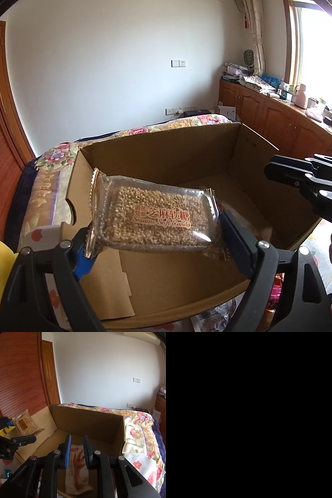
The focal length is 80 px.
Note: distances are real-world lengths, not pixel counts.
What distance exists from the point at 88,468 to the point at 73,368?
6.344ft

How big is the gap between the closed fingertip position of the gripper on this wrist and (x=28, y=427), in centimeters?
11.2

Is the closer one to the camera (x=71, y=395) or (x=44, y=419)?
(x=44, y=419)

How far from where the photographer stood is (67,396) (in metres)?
2.058

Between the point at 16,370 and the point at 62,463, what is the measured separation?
0.935 m

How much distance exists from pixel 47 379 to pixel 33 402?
1.047 metres

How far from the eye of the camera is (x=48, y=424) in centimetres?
31.8

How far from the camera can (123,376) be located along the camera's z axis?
4.388ft

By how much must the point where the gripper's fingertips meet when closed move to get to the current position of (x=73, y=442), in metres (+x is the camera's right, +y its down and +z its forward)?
(-0.025, 0.067, 0.160)

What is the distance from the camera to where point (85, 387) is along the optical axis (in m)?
1.770

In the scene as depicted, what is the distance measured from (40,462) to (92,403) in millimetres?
1904

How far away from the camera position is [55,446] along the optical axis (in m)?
0.272

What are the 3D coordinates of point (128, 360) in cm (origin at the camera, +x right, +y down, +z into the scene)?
(94.9, -109.6, 110.7)

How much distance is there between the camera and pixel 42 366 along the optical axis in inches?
31.35

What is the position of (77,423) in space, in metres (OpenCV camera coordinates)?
(-0.020, 0.034, 0.298)

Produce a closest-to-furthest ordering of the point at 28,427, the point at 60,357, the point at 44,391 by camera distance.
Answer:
the point at 28,427 → the point at 44,391 → the point at 60,357

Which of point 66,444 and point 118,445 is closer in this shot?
point 66,444

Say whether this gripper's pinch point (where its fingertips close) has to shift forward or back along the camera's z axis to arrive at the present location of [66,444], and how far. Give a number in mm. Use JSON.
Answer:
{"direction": "back", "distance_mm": 35}

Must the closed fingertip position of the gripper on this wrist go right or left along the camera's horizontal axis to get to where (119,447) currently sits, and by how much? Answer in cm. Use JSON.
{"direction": "right", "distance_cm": 9.1}

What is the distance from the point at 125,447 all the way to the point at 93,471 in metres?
0.461

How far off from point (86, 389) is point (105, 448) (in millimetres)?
1692

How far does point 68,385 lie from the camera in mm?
1876

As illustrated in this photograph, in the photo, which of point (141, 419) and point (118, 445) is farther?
point (141, 419)

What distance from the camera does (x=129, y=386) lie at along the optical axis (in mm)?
1381

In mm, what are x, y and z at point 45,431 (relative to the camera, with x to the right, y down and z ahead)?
(-158, 72, 299)

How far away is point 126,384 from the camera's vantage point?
1394mm

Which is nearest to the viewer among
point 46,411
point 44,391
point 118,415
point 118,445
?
point 118,445
